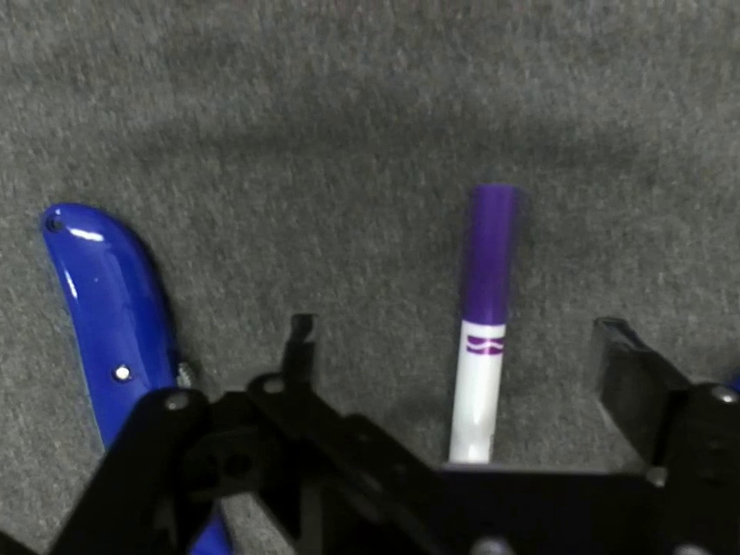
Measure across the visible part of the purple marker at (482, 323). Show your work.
True span: about 1.4 cm
Edges: (462, 321), (505, 326)
Span in the image = sqrt((505 - 462)^2 + (326 - 321)^2) = 43 px
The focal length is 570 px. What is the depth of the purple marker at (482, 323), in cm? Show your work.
Distance = focal length * true span / span in the image = 570 * 1.4 / 43 = 18.6 cm
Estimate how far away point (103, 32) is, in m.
0.18
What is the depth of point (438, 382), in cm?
20.3
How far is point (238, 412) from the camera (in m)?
0.12
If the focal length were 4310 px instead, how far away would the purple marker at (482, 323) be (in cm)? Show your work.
Distance = focal length * true span / span in the image = 4310 * 1.4 / 43 = 140.3 cm
